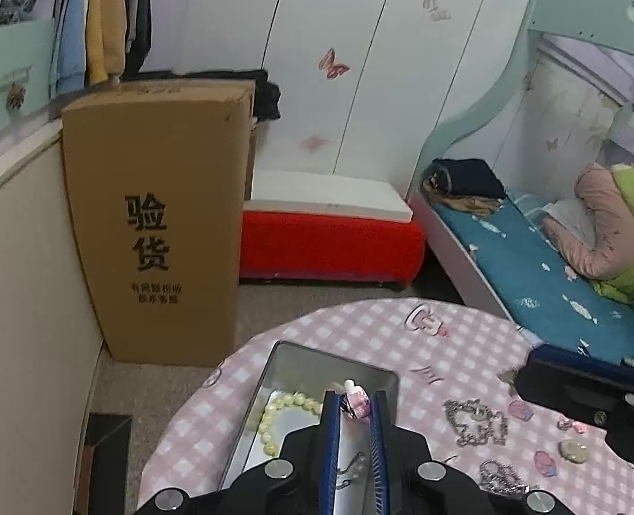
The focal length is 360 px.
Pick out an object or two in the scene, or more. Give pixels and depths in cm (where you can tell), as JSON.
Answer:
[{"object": "pink checked round table", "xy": [413, 342], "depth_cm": 36.5}, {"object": "silver chain", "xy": [477, 422]}, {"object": "open metal tin", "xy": [296, 371], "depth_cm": 26.7}, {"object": "red bench", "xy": [331, 244], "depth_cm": 135.8}, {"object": "bed", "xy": [557, 273], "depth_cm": 120.0}, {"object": "tall cardboard box", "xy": [158, 214], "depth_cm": 79.4}]

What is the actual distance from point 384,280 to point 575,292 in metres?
0.811

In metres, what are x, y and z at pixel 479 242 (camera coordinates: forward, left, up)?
(1.239, -0.602, 0.070)

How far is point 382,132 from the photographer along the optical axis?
150.0 cm

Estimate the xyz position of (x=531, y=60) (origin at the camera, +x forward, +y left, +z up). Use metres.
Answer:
(1.289, -0.967, 1.000)

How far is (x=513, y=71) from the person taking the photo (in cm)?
131.3

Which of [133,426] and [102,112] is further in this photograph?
[133,426]

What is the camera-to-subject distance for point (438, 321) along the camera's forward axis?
0.400m

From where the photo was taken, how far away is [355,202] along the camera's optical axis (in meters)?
1.375

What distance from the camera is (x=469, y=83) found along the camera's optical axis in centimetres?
137.8

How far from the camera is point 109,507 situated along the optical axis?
2.150ft

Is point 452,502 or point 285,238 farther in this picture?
point 285,238

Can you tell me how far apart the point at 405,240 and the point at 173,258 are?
2.960 ft

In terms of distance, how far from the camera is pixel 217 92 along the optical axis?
71.9 centimetres

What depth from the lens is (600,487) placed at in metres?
0.221

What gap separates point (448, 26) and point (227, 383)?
1.569 m

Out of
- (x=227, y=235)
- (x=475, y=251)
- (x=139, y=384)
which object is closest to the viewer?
(x=227, y=235)

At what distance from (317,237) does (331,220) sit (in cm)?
8.2
